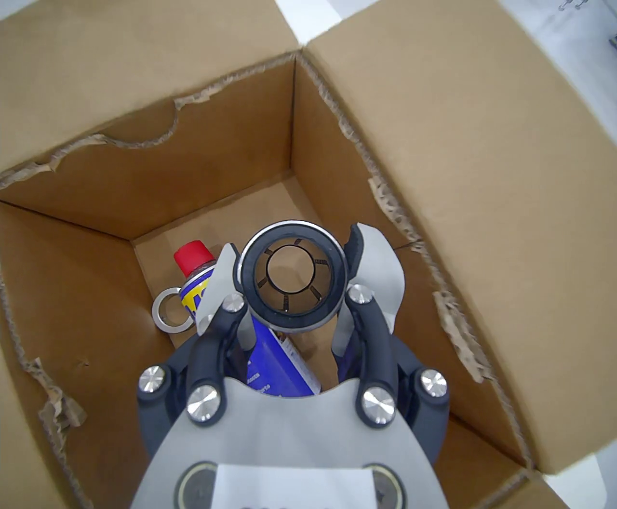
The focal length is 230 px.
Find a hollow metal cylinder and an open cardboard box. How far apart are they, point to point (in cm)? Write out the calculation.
Hollow metal cylinder: at (292, 316), depth ≈ 10.2 cm
Open cardboard box: at (192, 158), depth ≈ 19.3 cm
Offset in the image plane ≈ 13.8 cm
Depth offset = 19.3 - 10.2 = 9.1 cm
Distance = √(offset in the image plane² + depth offset²) = √(13.8² + 9.1²) = 16.5 cm
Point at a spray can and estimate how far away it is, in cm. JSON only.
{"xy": [196, 275], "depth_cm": 20.9}
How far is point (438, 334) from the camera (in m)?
0.150
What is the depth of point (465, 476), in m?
0.129
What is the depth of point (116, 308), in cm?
19.9
